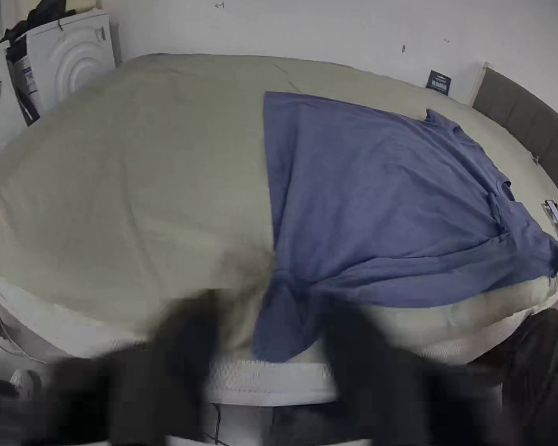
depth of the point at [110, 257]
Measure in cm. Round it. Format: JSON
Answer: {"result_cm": 19}
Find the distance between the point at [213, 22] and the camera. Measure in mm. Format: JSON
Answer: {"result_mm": 758}
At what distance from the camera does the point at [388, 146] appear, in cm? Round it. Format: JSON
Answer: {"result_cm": 36}
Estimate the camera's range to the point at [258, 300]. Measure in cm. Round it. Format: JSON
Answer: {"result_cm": 19}
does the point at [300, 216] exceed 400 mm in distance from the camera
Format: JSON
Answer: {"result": false}
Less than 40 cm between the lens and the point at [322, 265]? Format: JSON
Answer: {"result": true}
